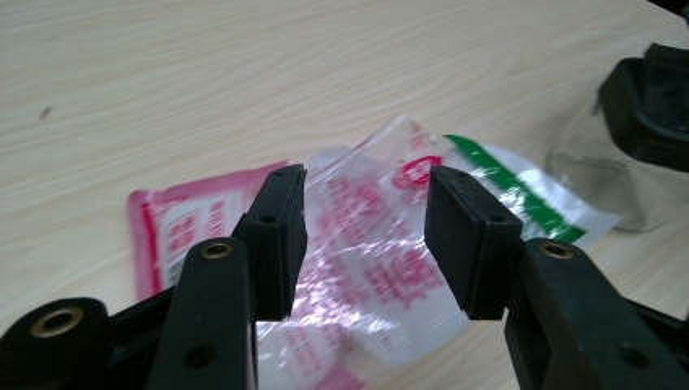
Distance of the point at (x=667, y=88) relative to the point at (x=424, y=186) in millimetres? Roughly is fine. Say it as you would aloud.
one hundred fifty-nine millimetres
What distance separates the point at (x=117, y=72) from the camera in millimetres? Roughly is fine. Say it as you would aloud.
three hundred nine millimetres
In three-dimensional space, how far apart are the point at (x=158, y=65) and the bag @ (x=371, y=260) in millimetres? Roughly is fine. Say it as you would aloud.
two hundred seventy-seven millimetres
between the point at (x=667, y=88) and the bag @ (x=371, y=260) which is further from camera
the point at (x=667, y=88)
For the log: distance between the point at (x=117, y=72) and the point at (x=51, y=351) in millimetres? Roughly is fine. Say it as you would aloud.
three hundred twenty-eight millimetres
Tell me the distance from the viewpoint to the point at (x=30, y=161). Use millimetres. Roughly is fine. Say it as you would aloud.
two hundred forty-seven millimetres
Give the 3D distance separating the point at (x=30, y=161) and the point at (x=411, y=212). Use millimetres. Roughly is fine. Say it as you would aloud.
two hundred sixty-seven millimetres
